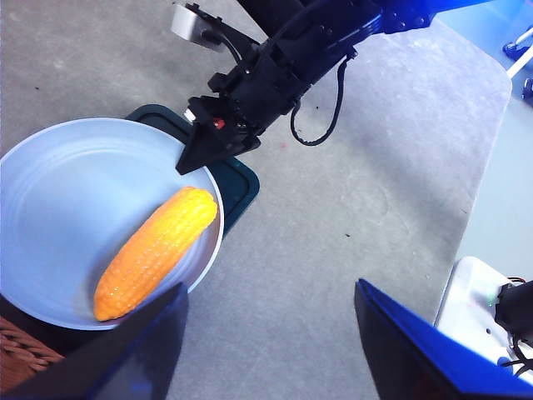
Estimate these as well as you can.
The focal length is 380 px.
If this photo were mirrored left to right, would the yellow-orange corn end up on the left half?
A. yes
B. no
B.
Stitching this image onto the right end of a panorama, would the light blue plate at (x=84, y=181) sit nearer the stitch line than the far edge?
A. no
B. yes
B.
